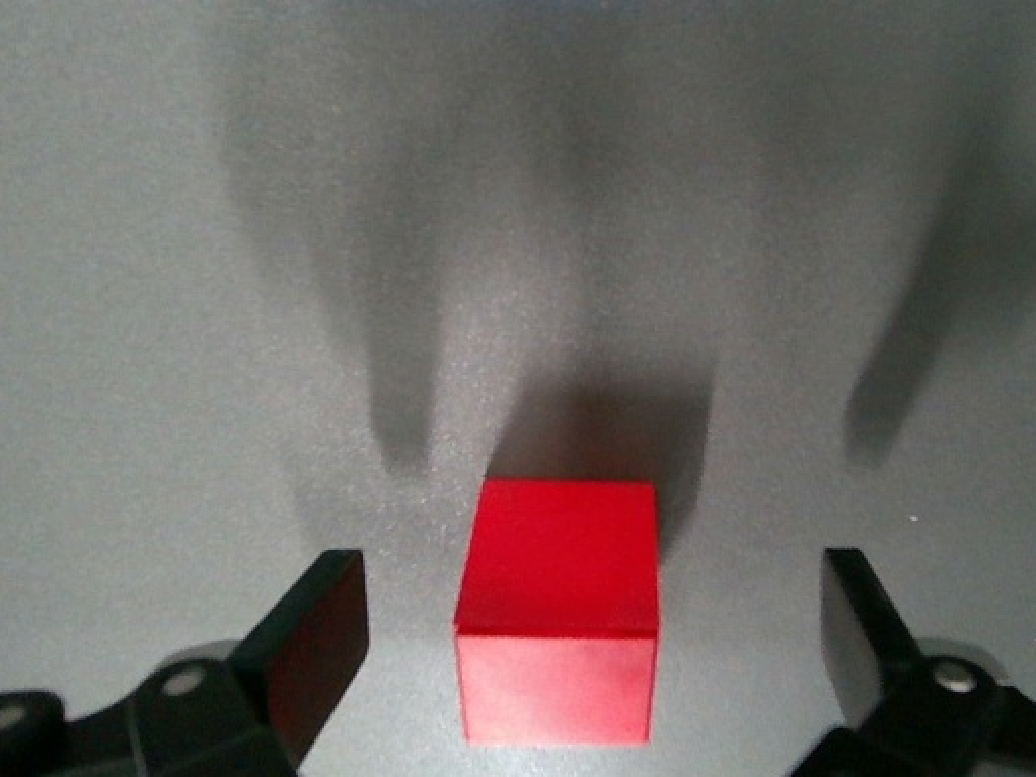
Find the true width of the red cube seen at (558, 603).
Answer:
34 millimeters
